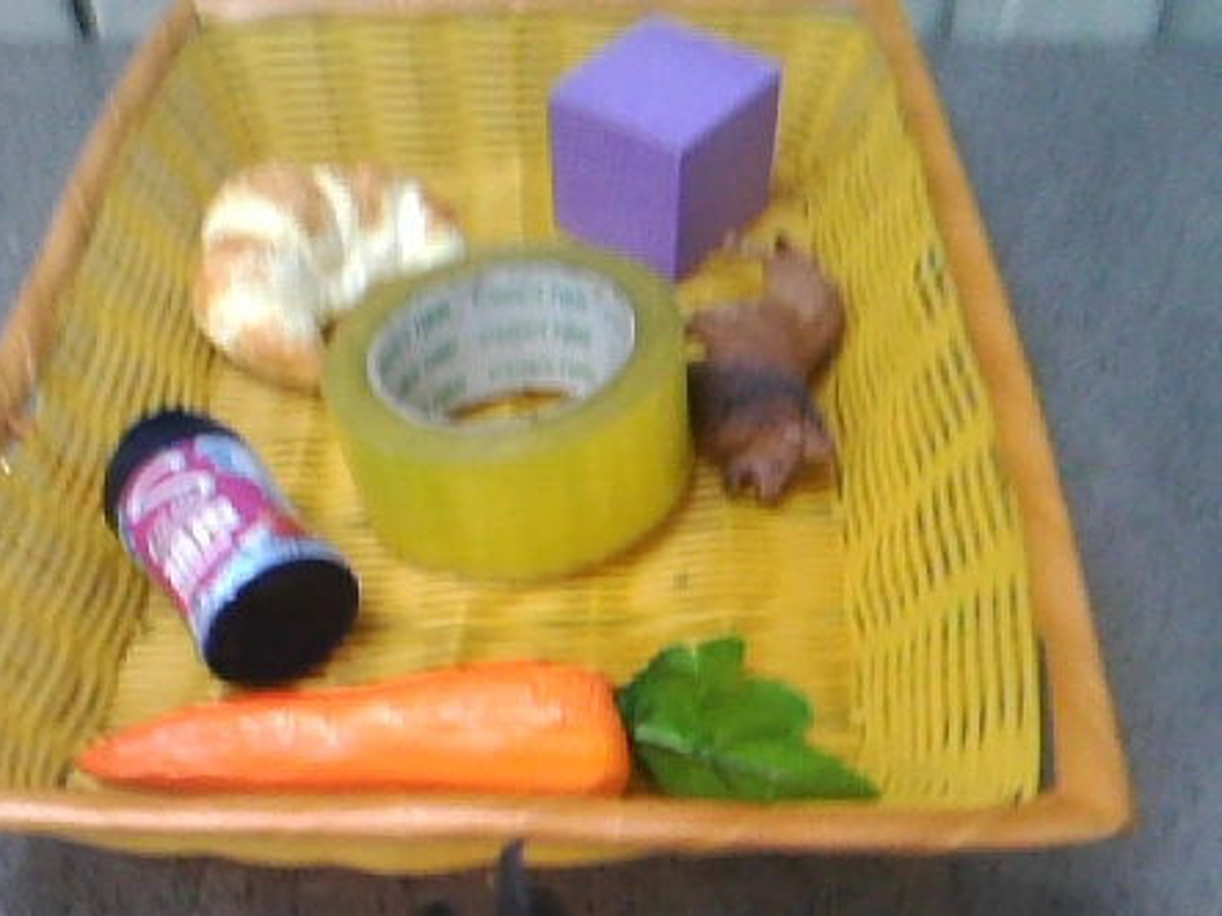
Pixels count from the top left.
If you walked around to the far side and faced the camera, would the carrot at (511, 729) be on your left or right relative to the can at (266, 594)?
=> Left
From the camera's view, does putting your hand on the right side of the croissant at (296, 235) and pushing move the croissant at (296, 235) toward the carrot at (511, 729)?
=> No
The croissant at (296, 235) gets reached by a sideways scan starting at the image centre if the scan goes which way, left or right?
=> Left
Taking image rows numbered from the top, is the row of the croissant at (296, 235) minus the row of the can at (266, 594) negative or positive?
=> Negative
